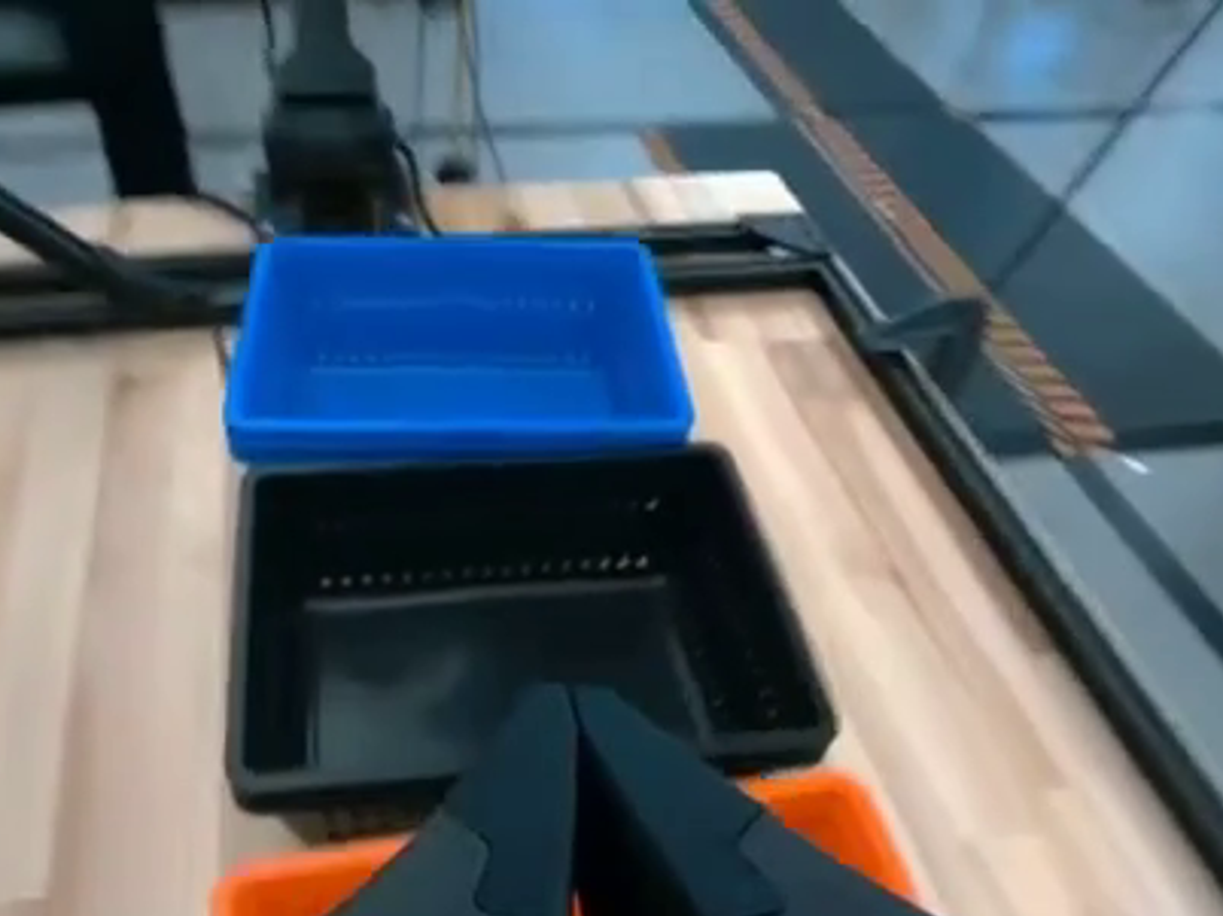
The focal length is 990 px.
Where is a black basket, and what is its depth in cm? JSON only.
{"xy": [448, 582], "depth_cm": 35.9}
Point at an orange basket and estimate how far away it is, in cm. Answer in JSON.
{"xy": [281, 893], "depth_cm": 23.3}
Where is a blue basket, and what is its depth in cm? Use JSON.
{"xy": [436, 348], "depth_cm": 42.8}
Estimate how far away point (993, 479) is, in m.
0.612
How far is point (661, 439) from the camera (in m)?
0.325
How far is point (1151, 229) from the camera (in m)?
2.613
